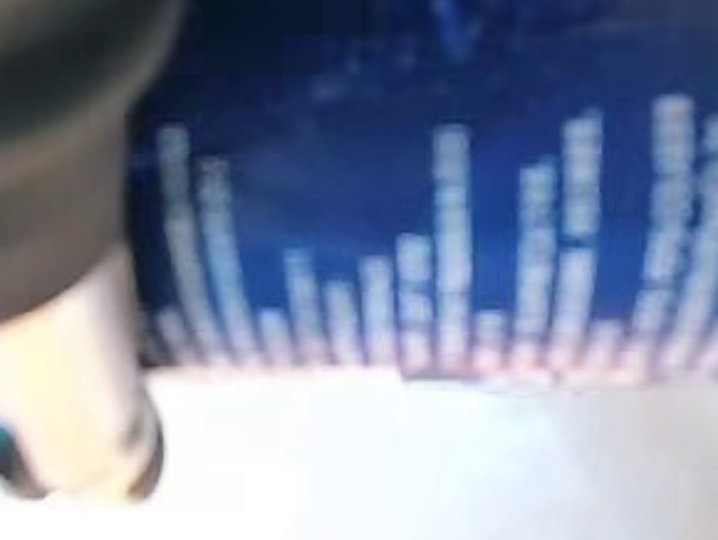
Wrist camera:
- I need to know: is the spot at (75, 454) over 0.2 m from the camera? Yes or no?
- no
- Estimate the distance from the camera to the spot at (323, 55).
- I'd estimate 0.073 m.
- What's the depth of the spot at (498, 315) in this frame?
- 0.080 m, roughly.
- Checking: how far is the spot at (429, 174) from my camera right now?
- It's 0.072 m away.
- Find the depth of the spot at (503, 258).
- The spot at (503, 258) sits about 0.076 m away.
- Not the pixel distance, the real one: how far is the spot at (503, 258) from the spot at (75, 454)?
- Just about 0.046 m.
